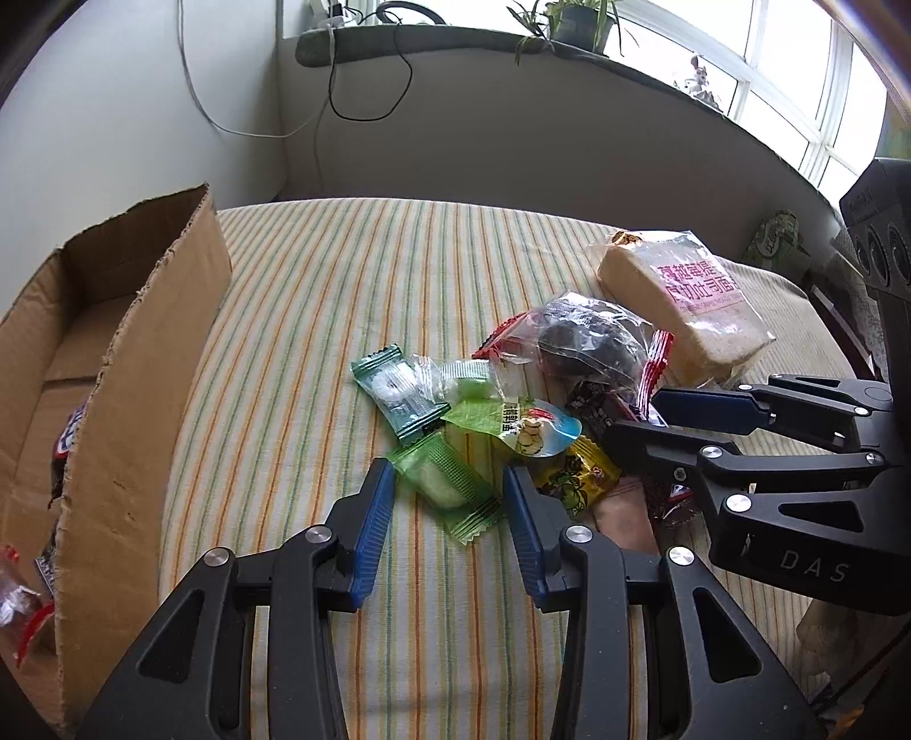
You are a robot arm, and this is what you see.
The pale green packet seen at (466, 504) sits 11.4 cm from the camera.
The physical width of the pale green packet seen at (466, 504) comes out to 1.9 cm.
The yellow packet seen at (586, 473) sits 11.8 cm from the camera.
